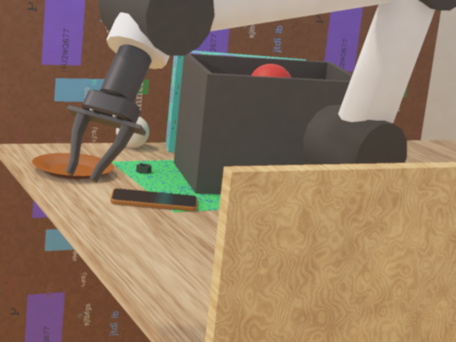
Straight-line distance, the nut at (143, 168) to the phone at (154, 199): 0.18 m.
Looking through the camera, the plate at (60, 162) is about 2.07 m away.
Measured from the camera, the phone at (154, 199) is 1.89 m away.
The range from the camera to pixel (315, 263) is 1.25 m.
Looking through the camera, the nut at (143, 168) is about 2.06 m away.
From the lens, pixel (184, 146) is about 2.07 m away.
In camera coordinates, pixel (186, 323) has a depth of 1.42 m.
